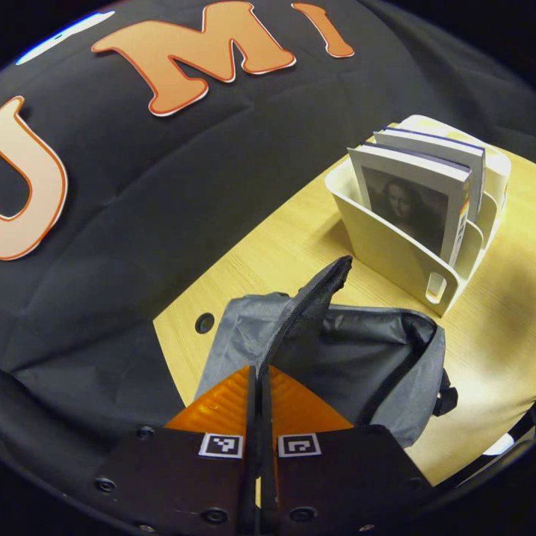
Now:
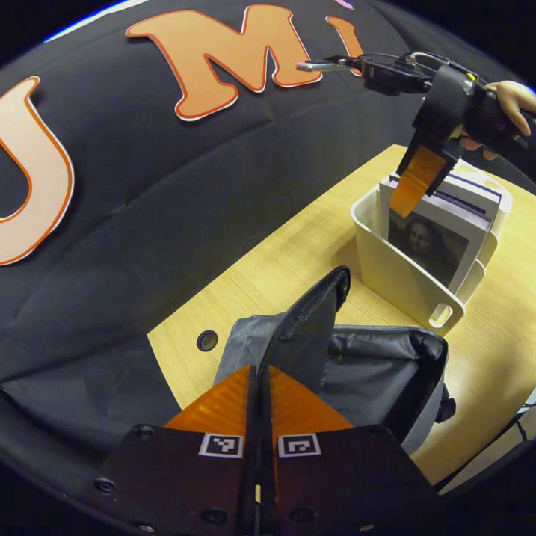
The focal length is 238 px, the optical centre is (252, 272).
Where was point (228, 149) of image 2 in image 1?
[207, 138]
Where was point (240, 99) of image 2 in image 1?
[211, 91]
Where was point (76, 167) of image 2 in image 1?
[68, 169]
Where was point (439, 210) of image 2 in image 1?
[409, 167]
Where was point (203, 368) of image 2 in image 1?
[199, 350]
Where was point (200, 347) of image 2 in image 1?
[198, 329]
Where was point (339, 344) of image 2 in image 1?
[328, 326]
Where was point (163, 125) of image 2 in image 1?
[140, 123]
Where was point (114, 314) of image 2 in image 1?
[117, 300]
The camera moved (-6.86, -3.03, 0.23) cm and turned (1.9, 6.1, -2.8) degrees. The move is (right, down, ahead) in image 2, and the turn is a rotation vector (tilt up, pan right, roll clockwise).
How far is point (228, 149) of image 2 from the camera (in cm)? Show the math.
In image 1: (207, 138)
Lens distortion: too large to triangulate
Depth ≈ 38.4 cm
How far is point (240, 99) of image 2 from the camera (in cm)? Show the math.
In image 1: (211, 91)
Lens distortion: too large to triangulate
Depth ≈ 31.8 cm
